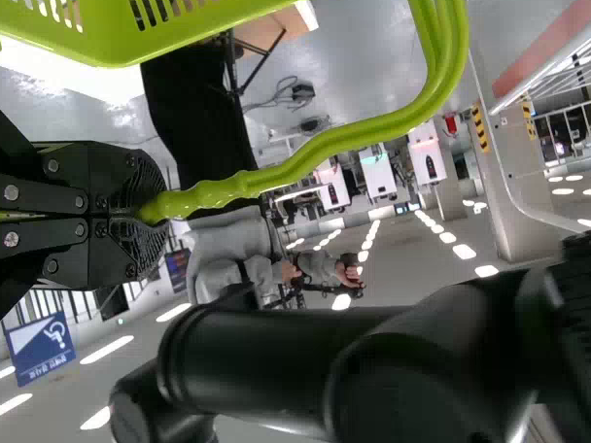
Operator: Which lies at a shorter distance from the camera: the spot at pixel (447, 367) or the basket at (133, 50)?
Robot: The spot at pixel (447, 367) is nearer the lens.
